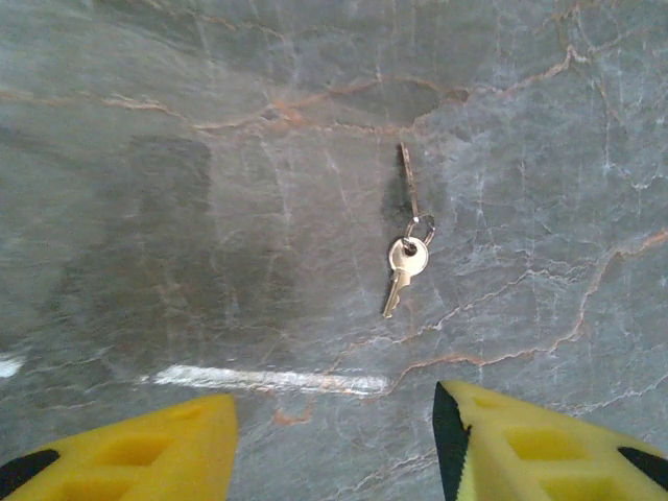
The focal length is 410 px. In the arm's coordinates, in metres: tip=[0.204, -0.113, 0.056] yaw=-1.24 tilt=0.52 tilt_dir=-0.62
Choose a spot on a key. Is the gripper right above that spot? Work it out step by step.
Key: pixel (407, 265)
Where the gripper would land: (276, 336)
Offset right in the picture ≈ 0.049 m
Offset up in the picture ≈ 0.020 m
Picture right, in the arm's axes = (cos(yaw), sin(yaw)) = (cos(-1.24), sin(-1.24)) = (0.325, -0.946)
Picture up, in the arm's axes = (-sin(yaw), cos(yaw)) = (0.946, 0.325)
Move = offset right × picture right + offset up × picture up = 0.049 × (0.325, -0.946) + 0.020 × (0.946, 0.325) = (0.035, -0.040) m
New position = tip + move = (0.204, -0.113) + (0.035, -0.040) = (0.239, -0.153) m
Length of the move = √(0.035² + (-0.040)²) = 0.053 m
Lined up (within 0.02 m)? 0.053 ≥ 0.02, so no
